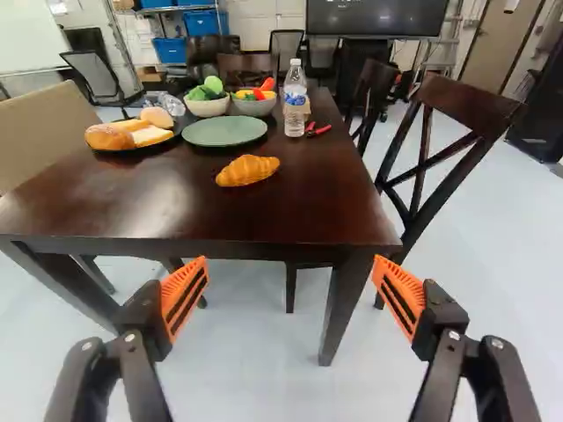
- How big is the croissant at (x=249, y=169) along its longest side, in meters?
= 0.136
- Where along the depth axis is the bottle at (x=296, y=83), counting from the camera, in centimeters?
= 54.2
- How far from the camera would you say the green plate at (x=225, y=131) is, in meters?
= 0.651
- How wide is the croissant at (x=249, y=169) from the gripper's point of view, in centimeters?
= 5.6
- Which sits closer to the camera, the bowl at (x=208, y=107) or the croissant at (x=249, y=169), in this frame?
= croissant
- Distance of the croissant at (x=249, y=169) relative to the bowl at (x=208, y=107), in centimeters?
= 47.1
